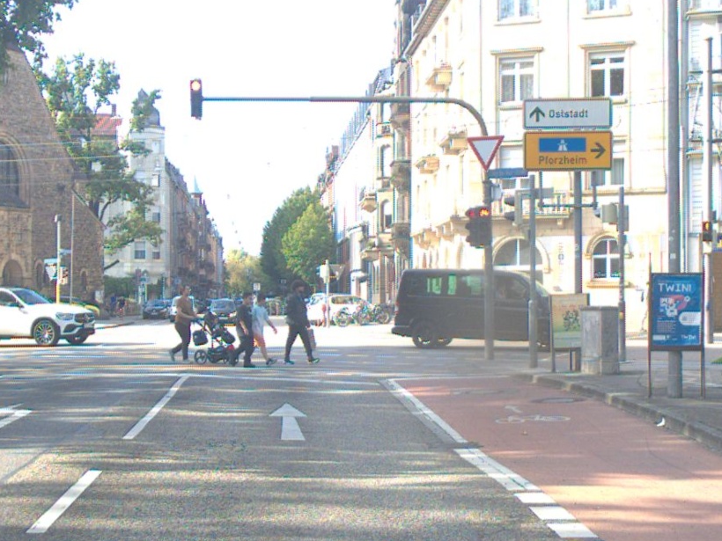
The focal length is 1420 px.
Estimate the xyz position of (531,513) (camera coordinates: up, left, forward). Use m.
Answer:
(-1.59, -1.17, 9.76)

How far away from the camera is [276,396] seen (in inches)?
802

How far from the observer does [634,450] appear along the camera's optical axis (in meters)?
13.6

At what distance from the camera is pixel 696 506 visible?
10050mm

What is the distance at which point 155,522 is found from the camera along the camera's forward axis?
30.3 feet

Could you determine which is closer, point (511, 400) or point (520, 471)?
point (520, 471)

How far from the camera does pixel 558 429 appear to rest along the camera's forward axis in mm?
15579

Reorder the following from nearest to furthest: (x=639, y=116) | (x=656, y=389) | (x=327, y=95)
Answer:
(x=656, y=389) < (x=327, y=95) < (x=639, y=116)

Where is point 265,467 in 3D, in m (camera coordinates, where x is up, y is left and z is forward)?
(-1.60, 0.81, 12.06)

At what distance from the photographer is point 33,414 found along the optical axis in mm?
17286

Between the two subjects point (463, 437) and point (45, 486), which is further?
point (463, 437)

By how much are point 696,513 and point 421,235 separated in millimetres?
65491

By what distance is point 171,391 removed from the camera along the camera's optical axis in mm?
20780

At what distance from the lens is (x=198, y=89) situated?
32467mm

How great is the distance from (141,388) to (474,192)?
137 feet

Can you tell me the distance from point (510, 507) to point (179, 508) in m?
2.32

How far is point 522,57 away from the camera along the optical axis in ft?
203

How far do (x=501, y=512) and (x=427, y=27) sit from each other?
68742 mm

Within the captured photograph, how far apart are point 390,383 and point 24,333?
18.8 meters

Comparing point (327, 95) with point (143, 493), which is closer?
point (143, 493)

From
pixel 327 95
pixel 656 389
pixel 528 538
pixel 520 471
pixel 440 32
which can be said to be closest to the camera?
pixel 528 538

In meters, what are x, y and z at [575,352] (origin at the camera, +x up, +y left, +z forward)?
(-1.35, -3.71, 24.66)

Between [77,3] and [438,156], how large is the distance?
141ft
